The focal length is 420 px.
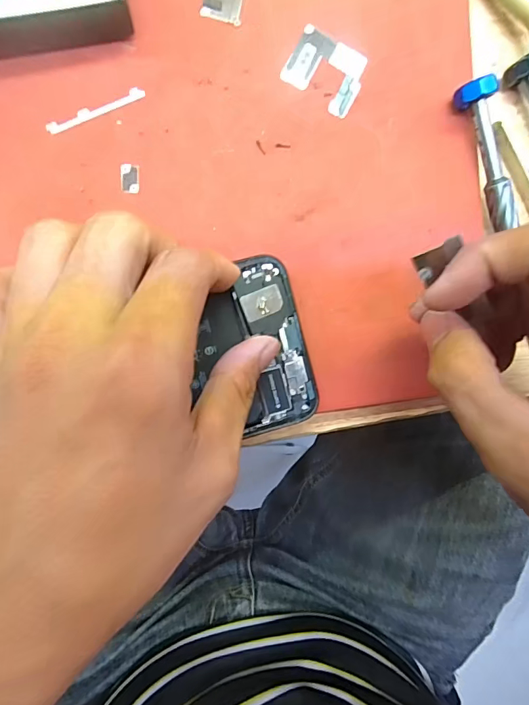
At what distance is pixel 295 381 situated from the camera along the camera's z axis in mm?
190

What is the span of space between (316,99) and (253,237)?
0.07 metres

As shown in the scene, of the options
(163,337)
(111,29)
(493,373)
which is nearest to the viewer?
(163,337)

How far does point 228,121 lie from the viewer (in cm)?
18.3

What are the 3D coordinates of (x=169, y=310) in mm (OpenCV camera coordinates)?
(-26, -12, 115)

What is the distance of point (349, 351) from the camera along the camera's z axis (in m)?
0.20

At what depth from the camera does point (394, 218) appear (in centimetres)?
19.6

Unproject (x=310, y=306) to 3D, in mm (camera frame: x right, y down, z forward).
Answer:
(22, -21, 194)

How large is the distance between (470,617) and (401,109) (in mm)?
351

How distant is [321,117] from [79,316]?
144mm

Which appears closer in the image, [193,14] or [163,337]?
[163,337]

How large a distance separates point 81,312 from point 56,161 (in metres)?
0.10

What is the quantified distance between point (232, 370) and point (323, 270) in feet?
0.23

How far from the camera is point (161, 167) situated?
0.595 ft

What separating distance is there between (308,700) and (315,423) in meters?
0.19

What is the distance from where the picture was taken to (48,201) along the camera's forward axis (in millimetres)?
177

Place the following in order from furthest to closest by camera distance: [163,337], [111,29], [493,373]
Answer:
[111,29], [493,373], [163,337]

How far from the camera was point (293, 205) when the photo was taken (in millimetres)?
189

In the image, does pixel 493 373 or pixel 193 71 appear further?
pixel 193 71

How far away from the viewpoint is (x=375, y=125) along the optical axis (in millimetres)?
191

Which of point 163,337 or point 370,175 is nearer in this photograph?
point 163,337

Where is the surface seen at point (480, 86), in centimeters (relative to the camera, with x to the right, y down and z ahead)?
(9.2, -11.3, 17.7)

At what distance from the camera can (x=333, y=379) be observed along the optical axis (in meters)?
0.20
